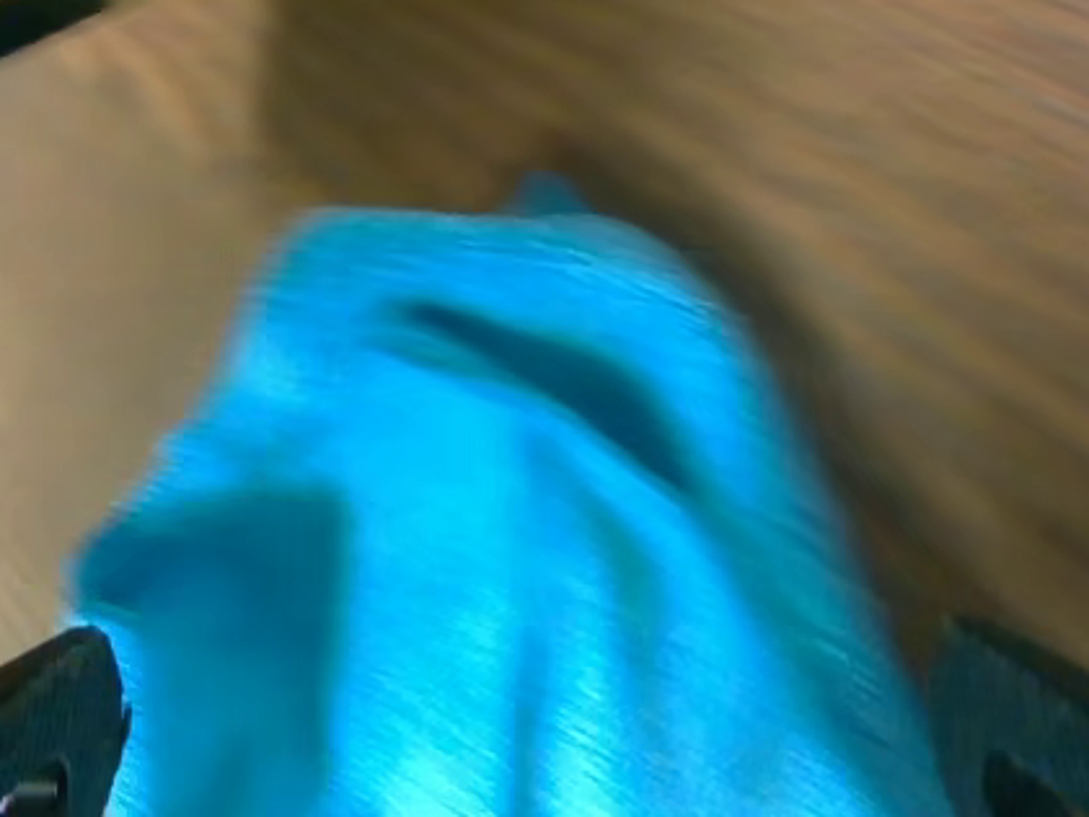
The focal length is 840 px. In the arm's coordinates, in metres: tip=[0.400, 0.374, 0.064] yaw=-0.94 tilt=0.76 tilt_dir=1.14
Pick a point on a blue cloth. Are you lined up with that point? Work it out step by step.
Blue cloth: pixel (466, 583)
Going straight down, the gripper lands at: (623, 657)
Gap right in the picture ≈ -0.028 m
Gap up in the picture ≈ 0.011 m
Picture right, in the arm's axes = (cos(yaw), sin(yaw)) = (cos(-0.94), sin(-0.94)) = (0.590, -0.808)
Picture up, in the arm's axes = (-sin(yaw), cos(yaw)) = (0.808, 0.590)
Move = gap right × picture right + gap up × picture up = -0.028 × (0.590, -0.808) + 0.011 × (0.808, 0.590) = (-0.008, 0.029) m
Goal = tip + move = (0.400, 0.374) + (-0.008, 0.029) = (0.392, 0.403) m
Length of the move = √((-0.008)² + 0.029²) = 0.030 m
Lined up (within 0.02 m)? 0.030 ≥ 0.02, so no
